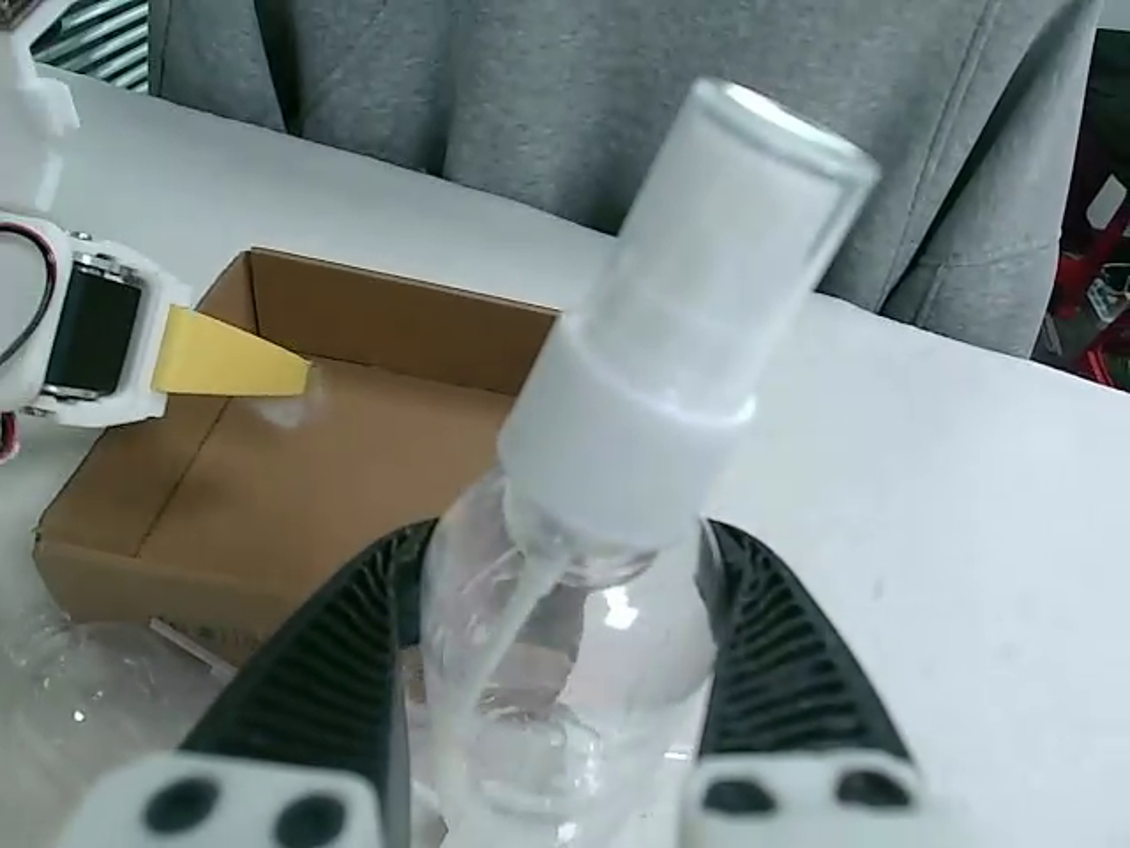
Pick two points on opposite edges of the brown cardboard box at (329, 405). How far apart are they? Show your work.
Real size ≈ 16.1 cm
Endpoints: (168, 621), (421, 283)
Size in the image = √((421 - 168)² + (621 - 283)²) = 422 px
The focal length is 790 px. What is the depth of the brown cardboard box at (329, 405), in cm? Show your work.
Distance = focal length · real size / size in the image = 790 · 16.1 / 422 = 30.1 cm
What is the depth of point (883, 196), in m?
0.471
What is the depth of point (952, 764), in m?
0.285
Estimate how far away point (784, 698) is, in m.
0.093
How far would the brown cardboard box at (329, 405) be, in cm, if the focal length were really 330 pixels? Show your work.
Distance = focal length · real size / size in the image = 330 · 16.1 / 422 = 12.6 cm
